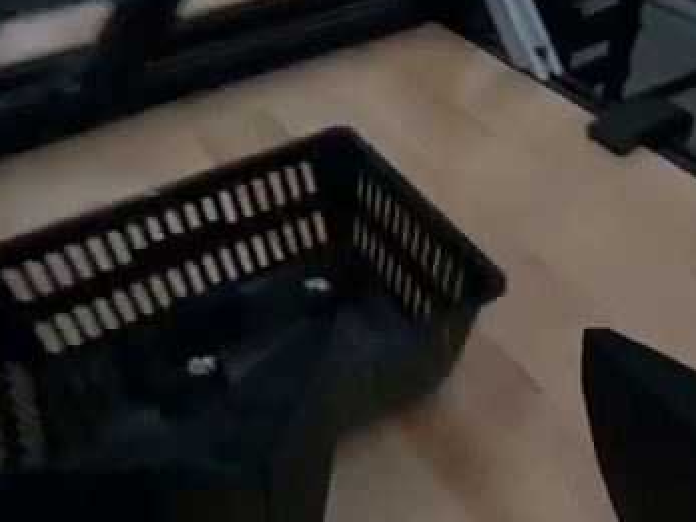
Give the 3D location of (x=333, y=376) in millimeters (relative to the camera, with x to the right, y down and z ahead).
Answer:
(-2, 16, 89)

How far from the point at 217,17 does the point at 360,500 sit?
12.84 inches

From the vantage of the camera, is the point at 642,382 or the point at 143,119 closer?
the point at 642,382

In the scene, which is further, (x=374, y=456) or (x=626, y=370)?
(x=374, y=456)

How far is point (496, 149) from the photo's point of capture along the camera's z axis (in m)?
0.332

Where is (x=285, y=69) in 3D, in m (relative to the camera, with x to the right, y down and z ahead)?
(-0.038, -0.120, 0.414)

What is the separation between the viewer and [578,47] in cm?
53.5

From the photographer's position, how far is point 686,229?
0.273 m

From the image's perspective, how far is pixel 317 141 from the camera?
0.263 metres

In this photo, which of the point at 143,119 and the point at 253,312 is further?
the point at 143,119

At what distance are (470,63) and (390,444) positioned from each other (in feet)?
0.883

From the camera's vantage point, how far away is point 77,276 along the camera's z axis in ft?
0.825

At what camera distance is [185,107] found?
390 millimetres

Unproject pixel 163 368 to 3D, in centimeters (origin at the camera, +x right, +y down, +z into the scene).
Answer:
(-6.7, 4.0, 25.2)

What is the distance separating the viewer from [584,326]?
24.3cm

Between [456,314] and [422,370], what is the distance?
0.088 feet

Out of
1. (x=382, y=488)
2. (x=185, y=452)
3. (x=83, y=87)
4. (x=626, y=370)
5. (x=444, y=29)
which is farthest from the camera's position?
(x=444, y=29)

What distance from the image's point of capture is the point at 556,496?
0.196 m

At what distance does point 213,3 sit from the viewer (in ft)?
1.601

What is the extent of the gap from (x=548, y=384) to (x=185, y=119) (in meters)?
0.257

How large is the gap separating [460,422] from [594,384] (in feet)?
0.421

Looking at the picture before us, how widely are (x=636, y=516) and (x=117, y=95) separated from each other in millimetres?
366

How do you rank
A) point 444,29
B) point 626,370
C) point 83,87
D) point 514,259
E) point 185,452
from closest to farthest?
point 185,452 → point 626,370 → point 514,259 → point 83,87 → point 444,29
